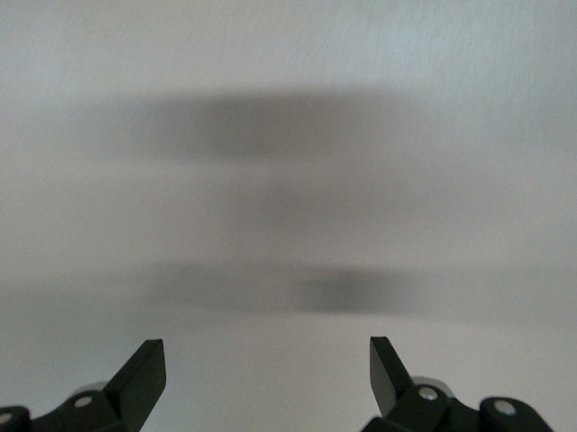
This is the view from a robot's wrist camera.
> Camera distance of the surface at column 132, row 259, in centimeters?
roughly 21.4 cm
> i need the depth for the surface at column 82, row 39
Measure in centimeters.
roughly 17.0 cm
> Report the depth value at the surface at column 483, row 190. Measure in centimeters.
roughly 16.6 cm
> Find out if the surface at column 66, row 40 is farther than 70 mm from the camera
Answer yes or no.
yes
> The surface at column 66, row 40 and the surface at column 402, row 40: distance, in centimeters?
roughly 16.1 cm
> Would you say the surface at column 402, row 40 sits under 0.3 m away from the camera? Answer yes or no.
yes
